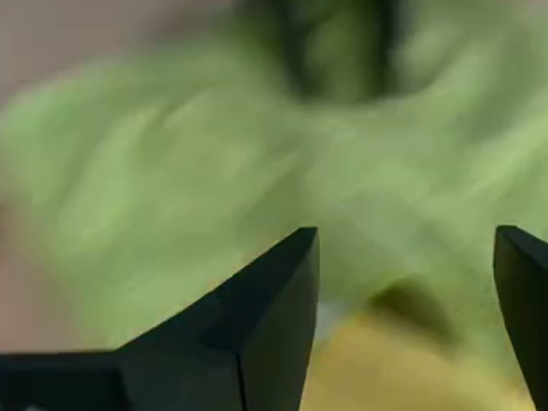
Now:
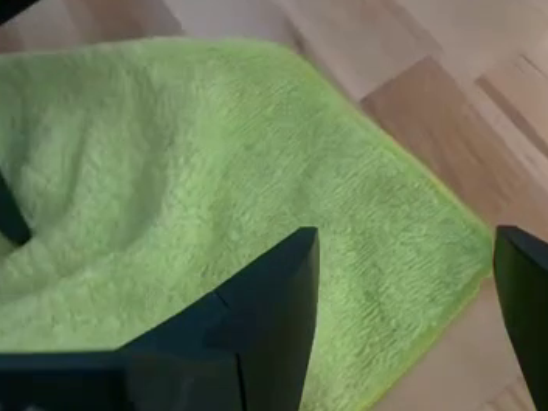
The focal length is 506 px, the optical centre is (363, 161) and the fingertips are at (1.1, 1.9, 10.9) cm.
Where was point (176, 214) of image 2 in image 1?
[503, 147]
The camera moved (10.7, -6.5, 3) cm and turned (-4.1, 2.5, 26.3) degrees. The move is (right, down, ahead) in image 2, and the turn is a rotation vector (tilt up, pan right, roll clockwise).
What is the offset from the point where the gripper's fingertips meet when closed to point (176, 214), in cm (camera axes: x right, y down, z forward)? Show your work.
In image 1: (503, 147)
Lens distortion: small
Corrected for the turn = (503, 147) rotated by (4.1, -2.5, -26.3) degrees = (453, 57)
Parallax in x = 453 − 176 = 277 px
Pixels from centre = 453 − 363 = 90 px
Depth = (focal length × move right − pixels from centre × move ahead) / parallax = (506 × 10.7 − 90 × 3) / 277 = (5414.2 − 270) / 277 = 5144.2 / 277 = 18.6 cm
Right of the camera = (x − centre x) × depth / focal length = (176 − 363) × 18.6 / 506 = -6.9 cm
Down from the camera = (y − centre y) × depth / focal length = (214 − 161) × 18.6 / 506 = 1.9 cm
From the fingertips = (right, down, depth) − fingertips = (-6.9, 1.9, 18.6) − (1.1, 1.9, 10.9) = (-8.0, 0.0, 7.7) cm
Would the fingertips close on that exact spot? no
